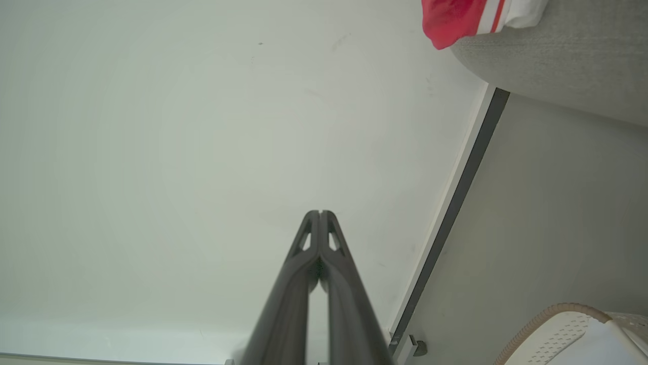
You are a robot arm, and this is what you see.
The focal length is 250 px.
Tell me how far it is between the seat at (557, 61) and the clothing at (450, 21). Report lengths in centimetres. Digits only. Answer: 8.6
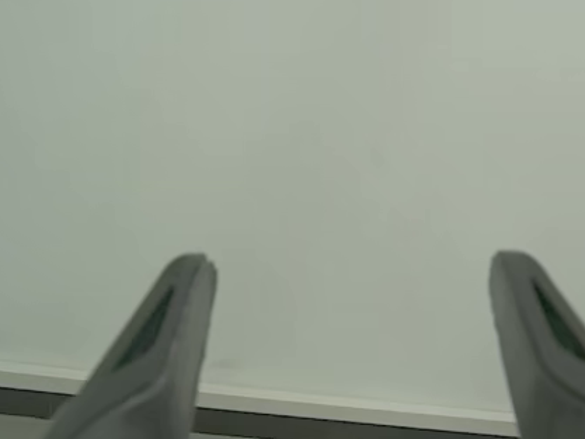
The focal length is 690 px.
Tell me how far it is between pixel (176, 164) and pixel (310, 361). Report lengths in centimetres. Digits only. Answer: 26.2
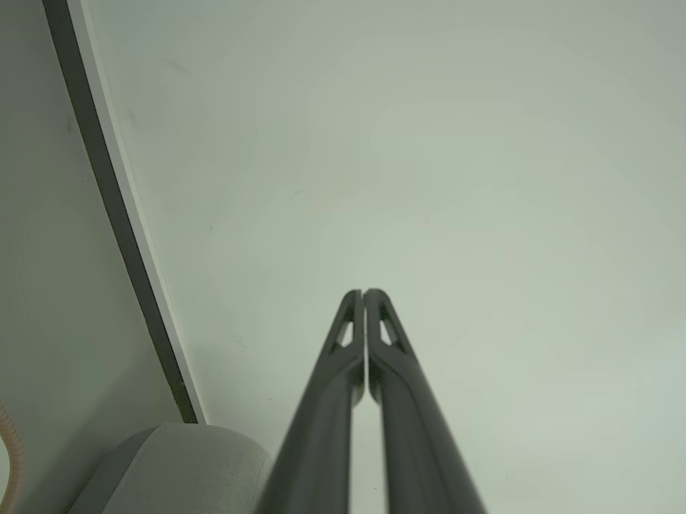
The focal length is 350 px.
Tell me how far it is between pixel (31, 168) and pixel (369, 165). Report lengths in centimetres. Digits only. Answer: 51.2
